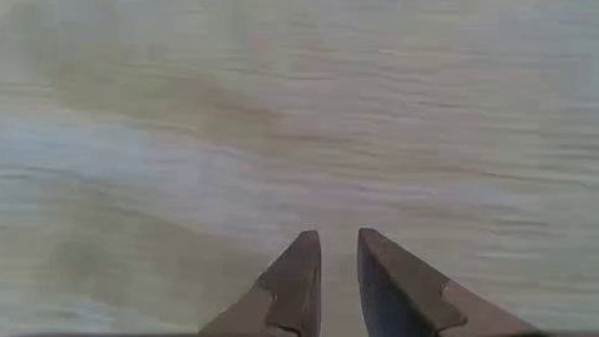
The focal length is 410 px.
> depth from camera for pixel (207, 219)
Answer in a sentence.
It's about 7.2 in away.
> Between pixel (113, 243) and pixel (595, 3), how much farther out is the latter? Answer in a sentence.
The gap is 1.1 in.
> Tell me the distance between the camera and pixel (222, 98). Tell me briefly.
Roughly 8.0 in.
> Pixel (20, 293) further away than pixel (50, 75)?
no
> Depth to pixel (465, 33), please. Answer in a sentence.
That's 8.1 in.
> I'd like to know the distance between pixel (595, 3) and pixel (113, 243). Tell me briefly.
Close to 10.5 in.
